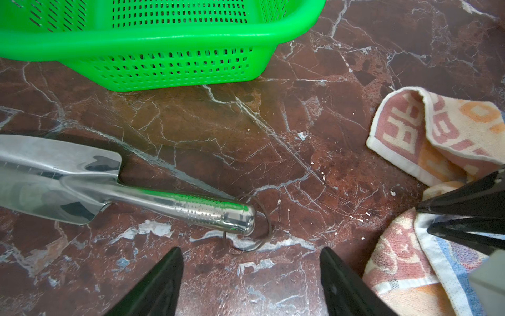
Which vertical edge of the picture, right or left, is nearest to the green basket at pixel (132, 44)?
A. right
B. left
B

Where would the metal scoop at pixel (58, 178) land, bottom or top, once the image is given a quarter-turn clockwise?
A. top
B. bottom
A

